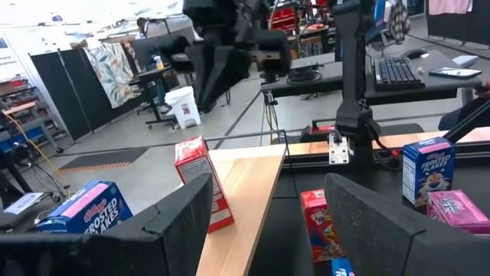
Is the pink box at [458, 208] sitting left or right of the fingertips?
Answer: Right.
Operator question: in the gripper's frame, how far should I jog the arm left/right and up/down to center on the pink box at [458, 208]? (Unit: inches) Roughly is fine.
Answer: Right 10 inches and down 5 inches.
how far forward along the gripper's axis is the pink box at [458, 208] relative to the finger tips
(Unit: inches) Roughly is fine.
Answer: ~7 inches.
